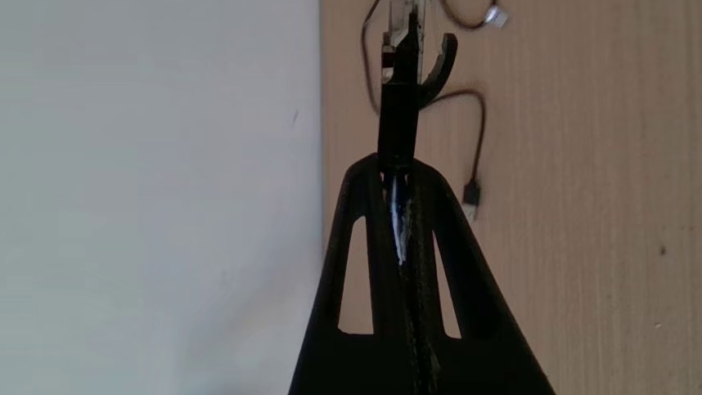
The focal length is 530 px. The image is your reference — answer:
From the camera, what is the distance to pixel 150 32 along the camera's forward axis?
46.1cm

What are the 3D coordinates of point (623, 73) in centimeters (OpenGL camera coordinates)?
(17.3, 8.0, -34.2)

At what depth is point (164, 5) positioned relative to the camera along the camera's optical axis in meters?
0.47

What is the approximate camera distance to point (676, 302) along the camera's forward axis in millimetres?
316

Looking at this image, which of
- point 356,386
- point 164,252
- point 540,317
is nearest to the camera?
point 356,386

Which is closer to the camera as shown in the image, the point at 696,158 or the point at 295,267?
the point at 696,158

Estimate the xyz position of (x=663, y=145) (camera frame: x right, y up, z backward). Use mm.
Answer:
(188, 32, -323)

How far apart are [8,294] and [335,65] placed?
1.170ft

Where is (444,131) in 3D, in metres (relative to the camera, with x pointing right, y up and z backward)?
(0.077, 0.055, -0.446)

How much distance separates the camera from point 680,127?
0.32m

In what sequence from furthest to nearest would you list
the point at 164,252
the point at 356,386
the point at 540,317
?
the point at 164,252
the point at 540,317
the point at 356,386

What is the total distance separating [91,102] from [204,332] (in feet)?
0.72

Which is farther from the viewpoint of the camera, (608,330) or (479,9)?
(479,9)

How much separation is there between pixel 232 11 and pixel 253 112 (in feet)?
0.32

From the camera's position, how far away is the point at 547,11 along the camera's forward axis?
382mm

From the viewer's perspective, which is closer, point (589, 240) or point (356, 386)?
point (356, 386)

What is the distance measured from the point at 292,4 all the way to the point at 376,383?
21.16 inches

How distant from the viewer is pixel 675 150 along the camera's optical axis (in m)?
0.32

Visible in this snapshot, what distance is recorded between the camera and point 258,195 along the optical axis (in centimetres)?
51.9

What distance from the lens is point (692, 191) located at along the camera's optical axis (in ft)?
1.02

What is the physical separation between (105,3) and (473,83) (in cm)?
30.9

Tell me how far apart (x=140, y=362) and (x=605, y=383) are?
0.35m

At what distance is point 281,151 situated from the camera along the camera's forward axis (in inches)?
21.18
